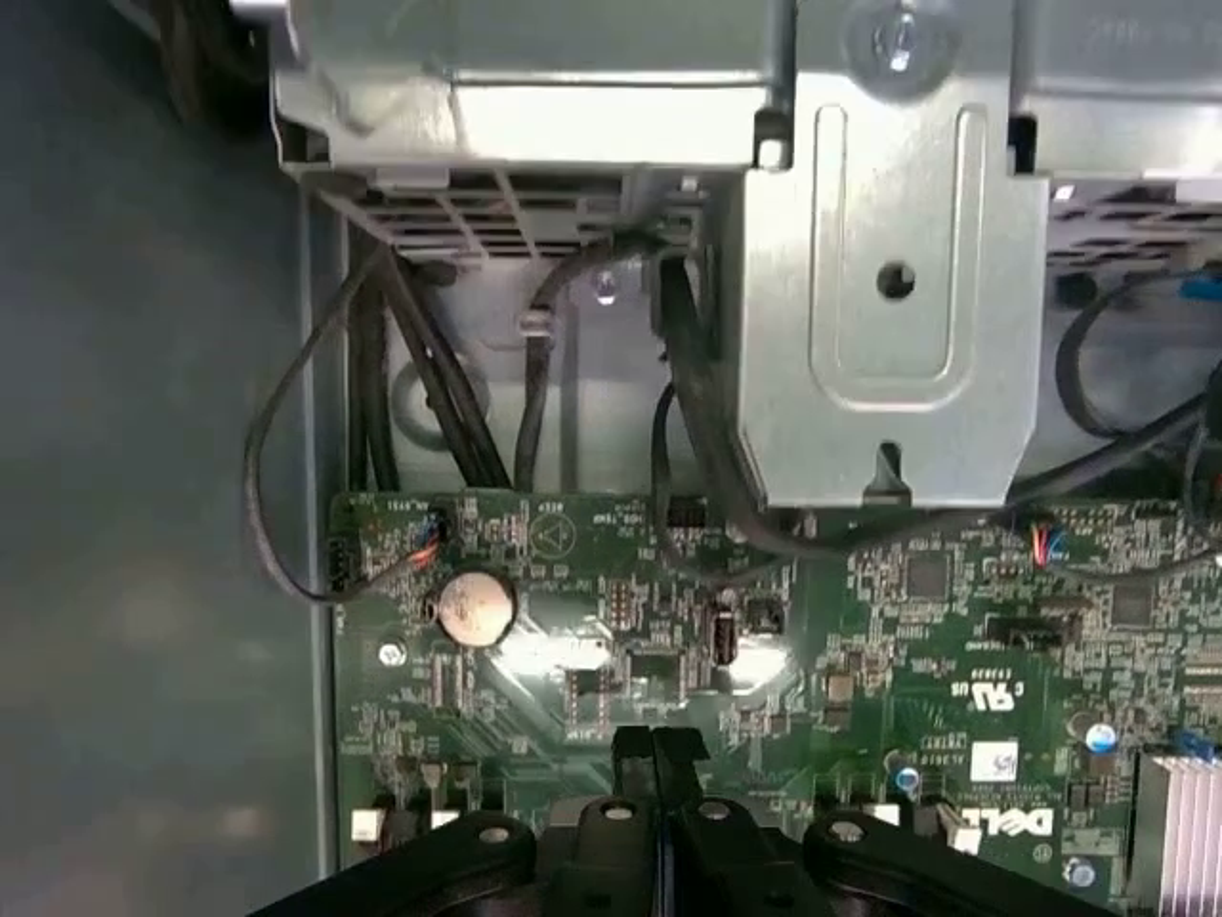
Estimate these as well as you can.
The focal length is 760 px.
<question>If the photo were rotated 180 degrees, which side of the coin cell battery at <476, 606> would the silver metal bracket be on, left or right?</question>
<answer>left</answer>
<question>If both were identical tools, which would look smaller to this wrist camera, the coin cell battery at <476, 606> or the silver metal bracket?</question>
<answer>the coin cell battery</answer>
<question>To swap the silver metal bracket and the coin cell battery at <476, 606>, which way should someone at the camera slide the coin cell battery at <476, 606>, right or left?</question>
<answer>right</answer>
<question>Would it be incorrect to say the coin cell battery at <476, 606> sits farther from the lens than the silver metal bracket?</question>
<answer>no</answer>
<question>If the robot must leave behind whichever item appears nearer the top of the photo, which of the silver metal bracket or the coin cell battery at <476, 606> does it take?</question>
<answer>the coin cell battery</answer>
